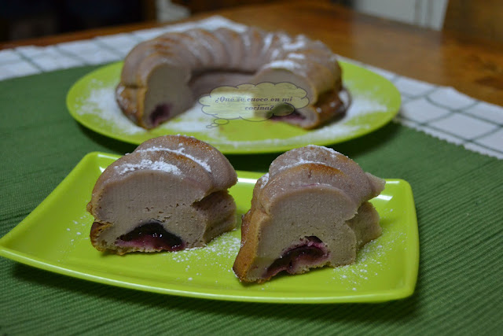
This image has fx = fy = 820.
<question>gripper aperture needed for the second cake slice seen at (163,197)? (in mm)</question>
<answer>73 mm</answer>
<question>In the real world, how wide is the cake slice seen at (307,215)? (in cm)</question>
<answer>7.6 cm</answer>
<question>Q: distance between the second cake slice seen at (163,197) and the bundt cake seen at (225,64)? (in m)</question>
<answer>0.282 m</answer>
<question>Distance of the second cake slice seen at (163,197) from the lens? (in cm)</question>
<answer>52.7 cm</answer>
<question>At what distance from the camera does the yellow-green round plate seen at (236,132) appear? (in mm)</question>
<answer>692 mm</answer>
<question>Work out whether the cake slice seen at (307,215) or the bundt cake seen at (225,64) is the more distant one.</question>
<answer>the bundt cake</answer>
